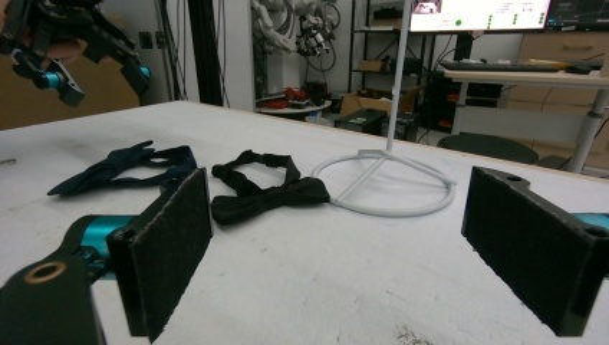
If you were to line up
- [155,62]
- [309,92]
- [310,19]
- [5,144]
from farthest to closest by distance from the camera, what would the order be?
[309,92], [310,19], [155,62], [5,144]

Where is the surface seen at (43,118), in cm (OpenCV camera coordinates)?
(-134.5, -27.5, 159.6)

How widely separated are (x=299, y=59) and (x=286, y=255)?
330.5 centimetres

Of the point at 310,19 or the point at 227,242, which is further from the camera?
the point at 310,19

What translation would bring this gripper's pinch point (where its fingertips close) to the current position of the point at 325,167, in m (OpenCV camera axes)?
(0.014, -0.011, 0.233)

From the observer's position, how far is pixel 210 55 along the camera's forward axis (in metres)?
1.382

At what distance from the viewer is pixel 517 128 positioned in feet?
5.301

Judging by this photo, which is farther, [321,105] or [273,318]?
[321,105]

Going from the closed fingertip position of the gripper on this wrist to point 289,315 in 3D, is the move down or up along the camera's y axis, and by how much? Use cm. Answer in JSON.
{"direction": "down", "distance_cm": 6.9}

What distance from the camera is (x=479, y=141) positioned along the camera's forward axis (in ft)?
3.744

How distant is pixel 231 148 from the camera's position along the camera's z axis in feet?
1.335

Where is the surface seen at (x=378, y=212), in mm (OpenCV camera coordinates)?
(60, 33, 254)

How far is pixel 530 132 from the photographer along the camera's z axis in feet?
5.258

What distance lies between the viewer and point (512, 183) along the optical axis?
0.085 m

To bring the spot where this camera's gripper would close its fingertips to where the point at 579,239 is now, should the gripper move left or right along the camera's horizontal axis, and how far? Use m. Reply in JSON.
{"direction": "right", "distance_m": 0.045}

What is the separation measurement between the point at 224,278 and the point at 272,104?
2918 mm

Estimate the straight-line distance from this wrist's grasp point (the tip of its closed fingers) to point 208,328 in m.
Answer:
0.102

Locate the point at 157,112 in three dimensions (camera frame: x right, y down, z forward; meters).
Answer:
(-0.283, -0.113, 0.597)

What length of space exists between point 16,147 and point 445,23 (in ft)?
5.448

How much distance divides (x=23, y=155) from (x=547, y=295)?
0.508 metres

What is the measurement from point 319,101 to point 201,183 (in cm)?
318.1

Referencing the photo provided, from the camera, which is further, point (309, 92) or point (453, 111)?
point (309, 92)

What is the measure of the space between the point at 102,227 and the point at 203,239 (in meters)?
0.028

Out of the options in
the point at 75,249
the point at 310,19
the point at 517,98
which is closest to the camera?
the point at 75,249

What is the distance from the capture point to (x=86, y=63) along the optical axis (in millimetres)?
1686

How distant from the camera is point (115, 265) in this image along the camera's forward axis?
57 mm

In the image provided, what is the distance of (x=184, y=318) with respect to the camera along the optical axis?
16.2cm
